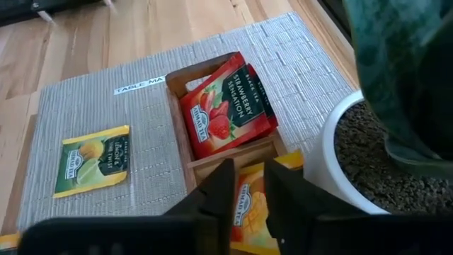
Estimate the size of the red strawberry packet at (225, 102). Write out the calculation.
Physical size ≈ 7.3 cm
Edges: (183, 119), (263, 88)
Apparent size = √((263 - 183)² + (119 - 88)²) = 86 px
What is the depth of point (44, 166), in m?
0.246
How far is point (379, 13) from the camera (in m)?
0.084
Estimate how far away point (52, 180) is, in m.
0.236
